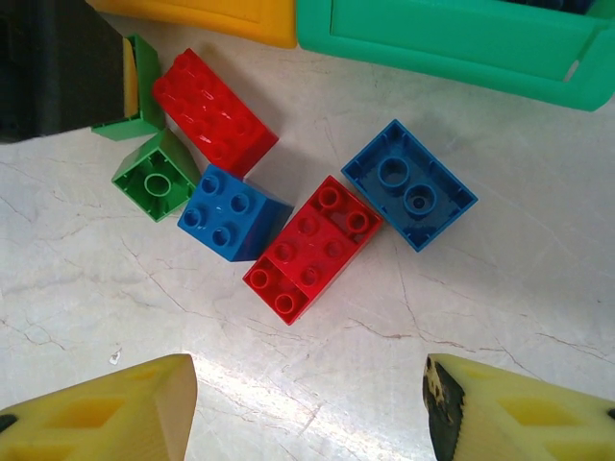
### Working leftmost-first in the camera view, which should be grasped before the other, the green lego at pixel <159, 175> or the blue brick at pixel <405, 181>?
the green lego

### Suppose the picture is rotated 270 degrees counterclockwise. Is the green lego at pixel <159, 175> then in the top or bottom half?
top

